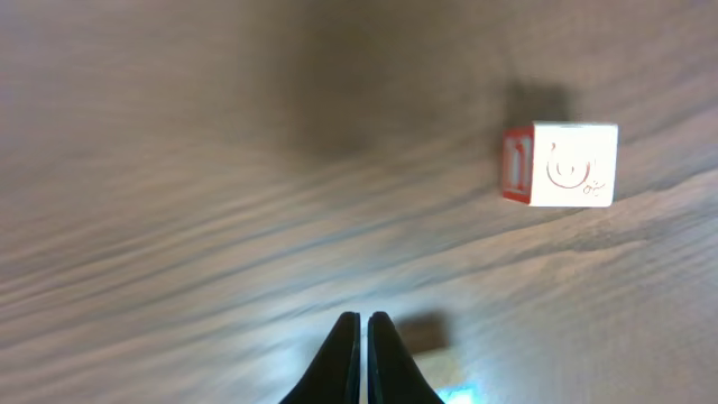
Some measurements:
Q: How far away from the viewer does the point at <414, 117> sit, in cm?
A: 16.2 cm.
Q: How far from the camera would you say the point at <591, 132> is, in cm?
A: 13.1 cm.
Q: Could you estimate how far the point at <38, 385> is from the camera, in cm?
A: 17.5 cm.
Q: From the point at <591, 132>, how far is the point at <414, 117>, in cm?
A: 6.9 cm.
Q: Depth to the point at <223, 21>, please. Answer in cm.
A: 15.7 cm.
